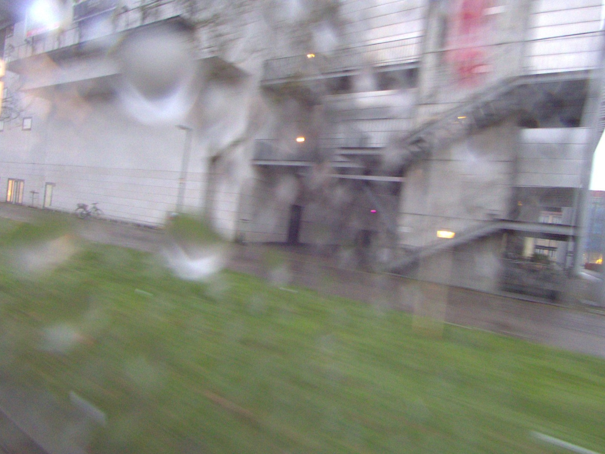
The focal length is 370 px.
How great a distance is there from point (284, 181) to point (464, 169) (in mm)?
11574

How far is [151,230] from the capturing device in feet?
72.7

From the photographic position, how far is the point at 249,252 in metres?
15.3

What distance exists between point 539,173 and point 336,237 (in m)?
15.3

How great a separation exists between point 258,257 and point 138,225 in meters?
12.3

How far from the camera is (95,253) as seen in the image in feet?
30.7

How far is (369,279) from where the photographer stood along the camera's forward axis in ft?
37.7

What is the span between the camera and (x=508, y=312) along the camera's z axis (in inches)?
332

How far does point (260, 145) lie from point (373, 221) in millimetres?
16319

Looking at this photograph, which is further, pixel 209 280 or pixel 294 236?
pixel 294 236

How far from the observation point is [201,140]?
21466mm

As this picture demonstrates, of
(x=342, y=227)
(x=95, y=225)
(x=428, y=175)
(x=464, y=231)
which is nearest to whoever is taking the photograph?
(x=464, y=231)

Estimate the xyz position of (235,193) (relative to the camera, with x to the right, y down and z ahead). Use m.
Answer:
(-3.46, -1.64, 19.71)

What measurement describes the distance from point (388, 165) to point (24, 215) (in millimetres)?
12426

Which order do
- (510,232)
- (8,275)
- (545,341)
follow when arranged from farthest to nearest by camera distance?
1. (510,232)
2. (8,275)
3. (545,341)

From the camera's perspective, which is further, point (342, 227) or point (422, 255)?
point (342, 227)

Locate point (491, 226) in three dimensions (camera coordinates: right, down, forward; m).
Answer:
(5.73, -0.01, 10.96)

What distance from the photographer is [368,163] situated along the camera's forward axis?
51.4ft

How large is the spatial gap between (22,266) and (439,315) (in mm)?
7824

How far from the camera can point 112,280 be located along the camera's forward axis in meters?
6.46

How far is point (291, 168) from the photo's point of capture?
67.0 feet

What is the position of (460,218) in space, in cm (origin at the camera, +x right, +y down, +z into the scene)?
(579, -31, 1330)

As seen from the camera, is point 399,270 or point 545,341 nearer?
point 545,341
